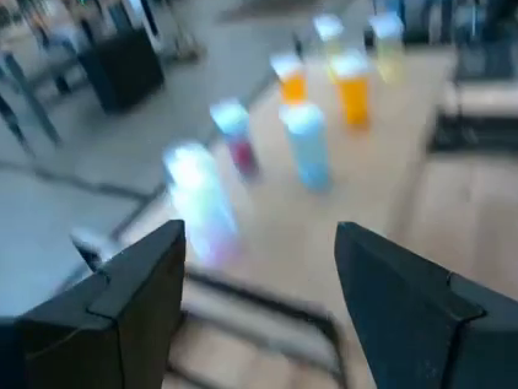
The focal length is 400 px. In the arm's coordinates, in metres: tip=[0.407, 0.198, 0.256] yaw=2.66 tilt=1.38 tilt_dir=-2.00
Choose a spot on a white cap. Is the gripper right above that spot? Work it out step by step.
White cap: pixel (389, 26)
Going straight down, the gripper lands: below the picture
Offset right in the picture ≈ 0.141 m
Offset up in the picture ≈ 0.345 m
Picture right, in the arm's axes = (cos(yaw), sin(yaw)) = (cos(2.66), sin(2.66)) = (-0.886, 0.463)
Picture up, in the arm's axes = (-sin(yaw), cos(yaw)) = (-0.463, -0.886)
Move = offset right · picture right + offset up · picture up = 0.141 · (-0.886, 0.463) + 0.345 · (-0.463, -0.886) = (-0.285, -0.240) m
New position = tip + move = (0.407, 0.198) + (-0.285, -0.240) = (0.122, -0.042) m
Length of the move = √((-0.285)² + (-0.240)²) = 0.373 m
Lined up (within 0.02 m)? 0.373 ≥ 0.02, so no
